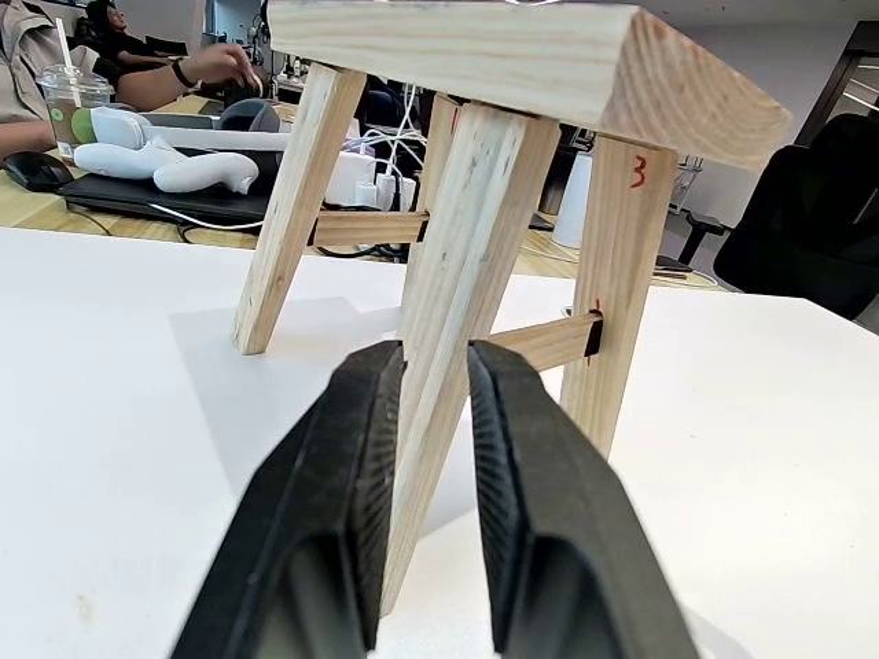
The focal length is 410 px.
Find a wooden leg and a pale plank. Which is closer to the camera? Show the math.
Wooden leg: pixel (331, 95), depth ≈ 23.3 cm
Pale plank: pixel (609, 69), depth ≈ 8.9 cm
Comparison: 8.9 < 23.3
Answer: pale plank
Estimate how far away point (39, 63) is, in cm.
80.9
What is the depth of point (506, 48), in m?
0.108
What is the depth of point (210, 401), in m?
0.272
